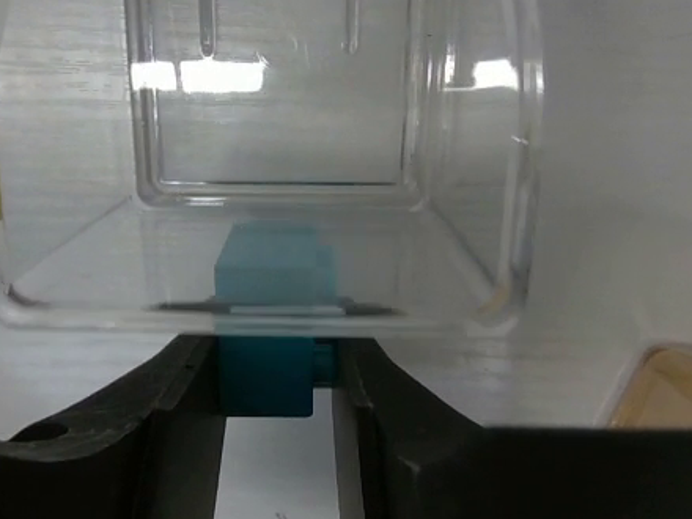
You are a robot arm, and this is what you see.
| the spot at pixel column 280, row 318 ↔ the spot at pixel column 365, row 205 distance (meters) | 0.044 |
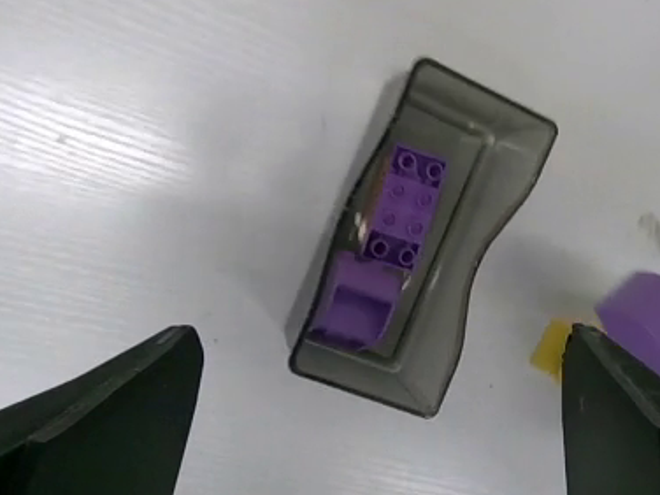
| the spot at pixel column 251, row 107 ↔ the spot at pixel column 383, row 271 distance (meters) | 0.113 |
